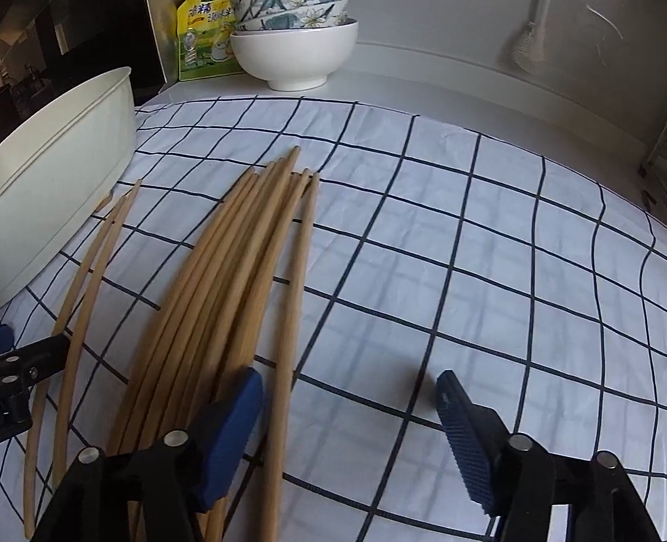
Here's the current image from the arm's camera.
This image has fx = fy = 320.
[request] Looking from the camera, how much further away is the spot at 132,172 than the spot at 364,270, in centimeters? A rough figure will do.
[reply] 7
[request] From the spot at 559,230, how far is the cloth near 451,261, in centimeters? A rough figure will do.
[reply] 9
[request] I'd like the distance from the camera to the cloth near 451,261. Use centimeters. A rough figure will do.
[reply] 16
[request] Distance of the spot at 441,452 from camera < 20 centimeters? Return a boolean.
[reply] true
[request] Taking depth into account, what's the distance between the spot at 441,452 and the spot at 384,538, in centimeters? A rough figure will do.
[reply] 4
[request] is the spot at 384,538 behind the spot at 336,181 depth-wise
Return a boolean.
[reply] false
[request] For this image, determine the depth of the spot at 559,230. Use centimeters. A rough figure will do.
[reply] 17
